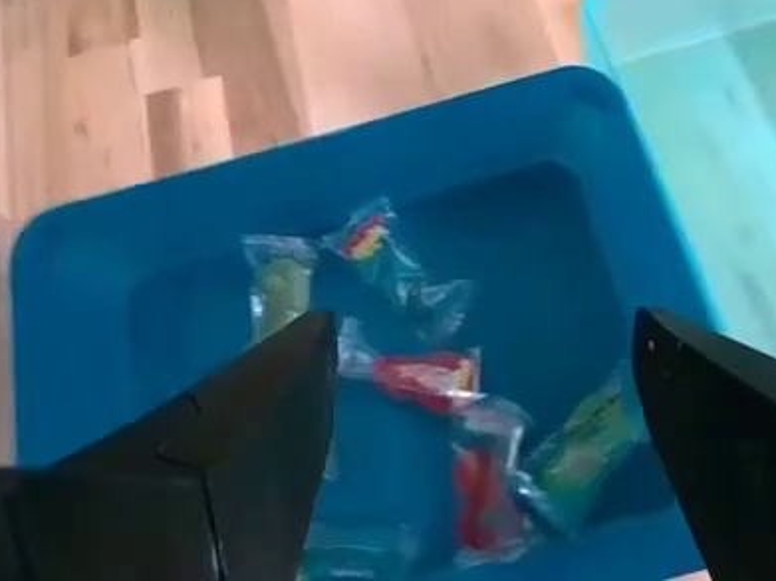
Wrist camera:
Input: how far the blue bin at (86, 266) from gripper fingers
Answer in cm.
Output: 24.6 cm.
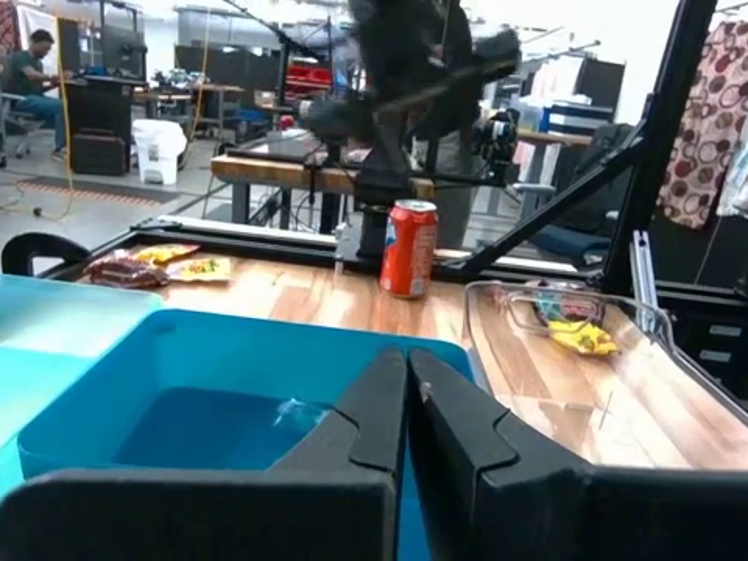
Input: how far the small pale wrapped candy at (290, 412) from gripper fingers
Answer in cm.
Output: 31.7 cm.
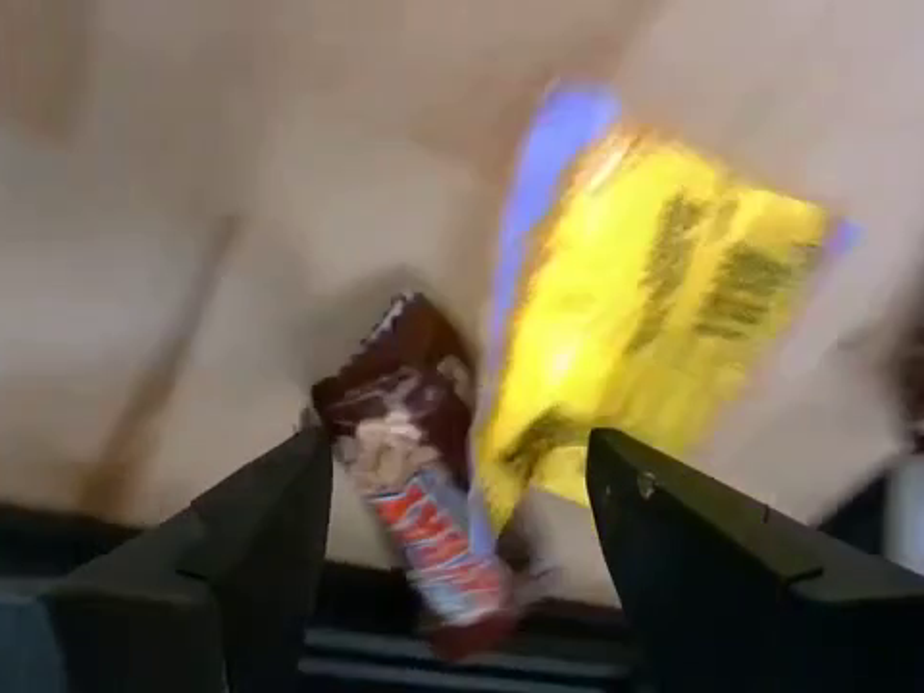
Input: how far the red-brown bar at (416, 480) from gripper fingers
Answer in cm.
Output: 1.4 cm.
